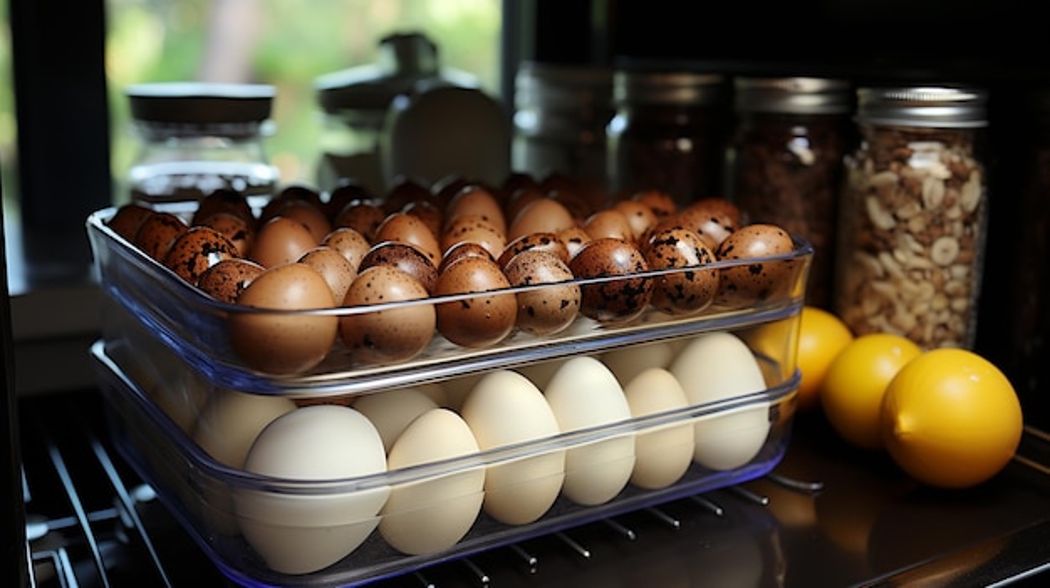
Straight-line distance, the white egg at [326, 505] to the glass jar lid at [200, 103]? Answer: I'd say 0.351 metres.
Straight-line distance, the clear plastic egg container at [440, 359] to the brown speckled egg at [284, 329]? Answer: I'd say 0.070 metres.
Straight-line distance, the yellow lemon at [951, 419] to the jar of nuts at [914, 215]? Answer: I'd say 0.124 metres.
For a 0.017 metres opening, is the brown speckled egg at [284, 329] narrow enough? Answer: Nope.
